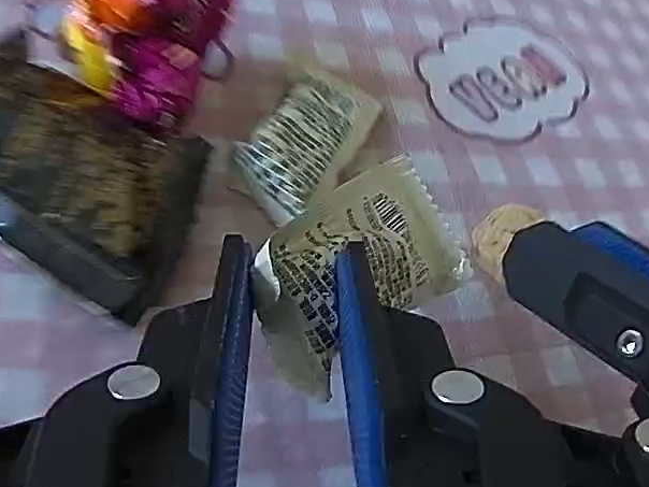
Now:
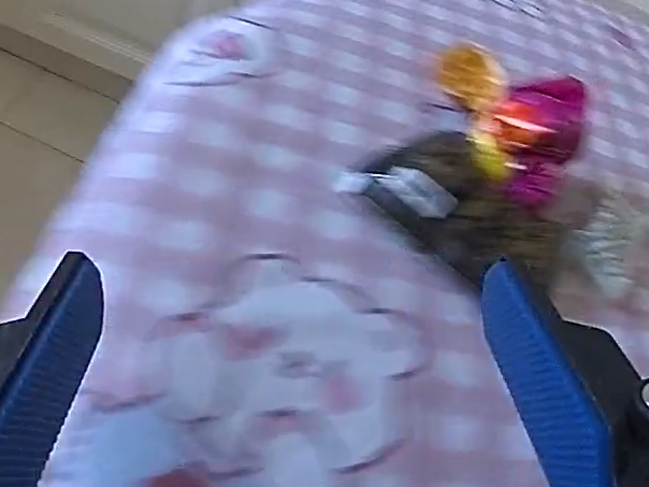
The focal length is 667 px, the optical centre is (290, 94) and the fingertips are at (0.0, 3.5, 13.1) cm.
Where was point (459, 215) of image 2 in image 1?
[0, 156]
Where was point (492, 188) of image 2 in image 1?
[68, 103]
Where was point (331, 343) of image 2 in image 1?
out of view
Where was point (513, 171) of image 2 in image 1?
[114, 69]
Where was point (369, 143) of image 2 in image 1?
out of view
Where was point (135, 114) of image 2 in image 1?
out of view
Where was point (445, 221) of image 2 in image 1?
out of view
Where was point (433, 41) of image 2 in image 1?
out of view
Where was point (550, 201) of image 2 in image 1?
[180, 106]
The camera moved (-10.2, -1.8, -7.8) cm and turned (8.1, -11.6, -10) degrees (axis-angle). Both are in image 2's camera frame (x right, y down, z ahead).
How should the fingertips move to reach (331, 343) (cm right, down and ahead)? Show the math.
Same point in image 1: out of view, so can't triangulate
Depth ≈ 19.8 cm
Right of the camera ≈ 1.3 cm
Down from the camera ≈ 7.8 cm
From the fingertips = (right, down, depth) - fingertips = (1.3, 7.8, 19.8) - (0.0, 3.5, 13.1) = (1.3, 4.3, 6.7) cm
Between the fingers? no
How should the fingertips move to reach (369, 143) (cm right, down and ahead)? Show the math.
Same point in image 1: out of view, so can't triangulate
Depth ≈ 27.5 cm
Right of the camera = (x - centre x) × depth / focal length = (369 - 290) × 27.5 / 667 = 3.3 cm
Down from the camera = (y - centre y) × depth / focal length = (143 - 94) × 27.5 / 667 = 2.0 cm
From the fingertips = (right, down, depth) - fingertips = (3.3, 2.0, 27.5) - (0.0, 3.5, 13.1) = (3.3, -1.5, 14.4) cm
Between the fingers? no
